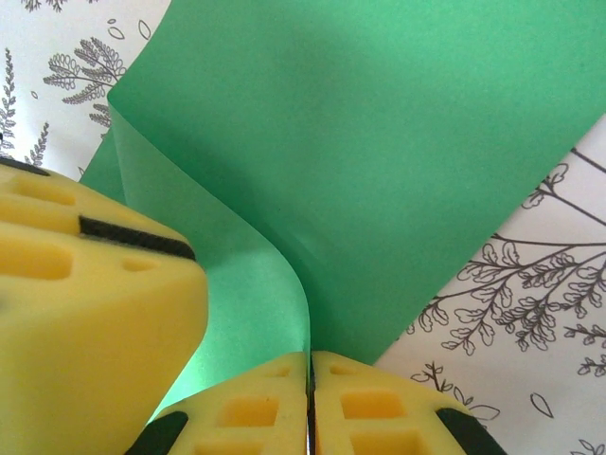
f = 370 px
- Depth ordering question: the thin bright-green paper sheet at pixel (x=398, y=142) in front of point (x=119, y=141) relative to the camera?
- yes
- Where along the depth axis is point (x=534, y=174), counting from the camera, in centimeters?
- 7.0 centimeters or so.
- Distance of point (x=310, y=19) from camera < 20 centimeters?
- yes
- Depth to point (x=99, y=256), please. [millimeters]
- Looks like 54 millimeters.
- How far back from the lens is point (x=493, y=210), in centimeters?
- Estimated at 7.4 centimeters.
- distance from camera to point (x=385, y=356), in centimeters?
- About 8.7 centimeters.
